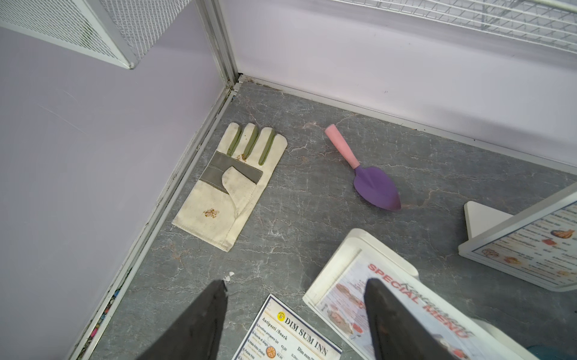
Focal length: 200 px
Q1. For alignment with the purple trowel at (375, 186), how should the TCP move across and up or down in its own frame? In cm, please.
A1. 17.5 centimeters right, 11.7 centimeters down

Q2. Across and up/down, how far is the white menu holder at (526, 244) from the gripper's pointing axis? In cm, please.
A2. 35.9 centimeters right, 13.7 centimeters down

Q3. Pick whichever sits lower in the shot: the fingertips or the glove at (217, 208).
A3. the fingertips

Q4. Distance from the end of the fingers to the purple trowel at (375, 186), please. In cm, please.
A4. roughly 36.8 centimeters

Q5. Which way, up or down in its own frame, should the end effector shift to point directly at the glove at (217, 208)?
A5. down

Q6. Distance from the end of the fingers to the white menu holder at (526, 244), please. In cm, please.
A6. roughly 41.9 centimeters

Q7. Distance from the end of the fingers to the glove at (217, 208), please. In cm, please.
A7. roughly 34.5 centimeters

